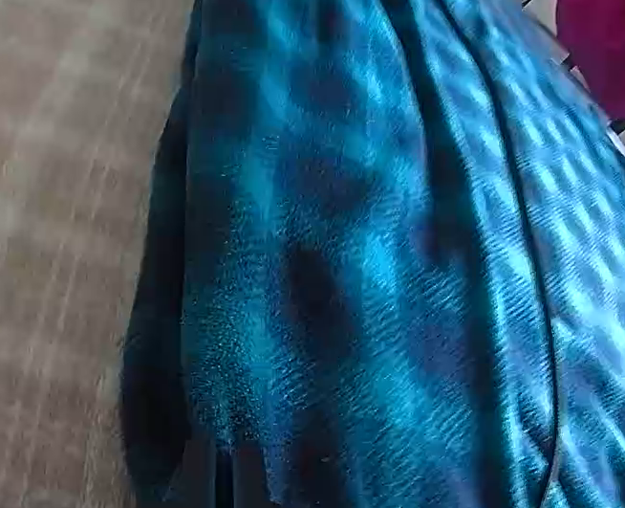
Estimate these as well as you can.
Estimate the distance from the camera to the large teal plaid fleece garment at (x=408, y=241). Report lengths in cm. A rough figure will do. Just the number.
23
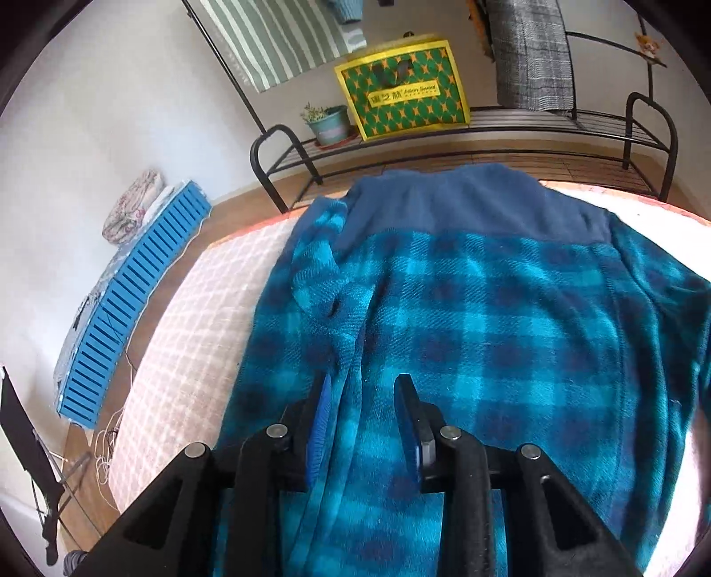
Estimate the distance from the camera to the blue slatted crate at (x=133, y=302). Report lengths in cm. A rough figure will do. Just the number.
129
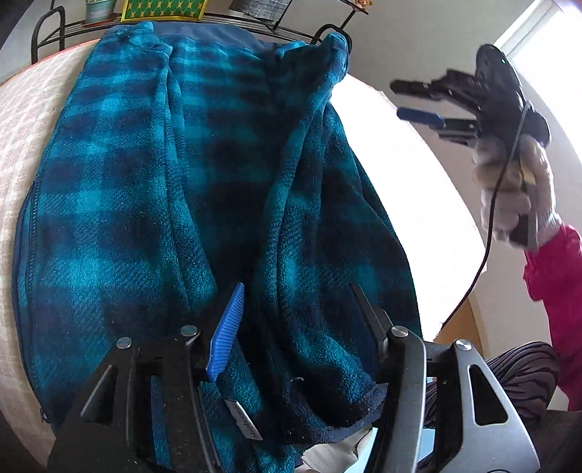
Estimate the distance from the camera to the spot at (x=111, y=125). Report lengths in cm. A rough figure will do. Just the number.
13
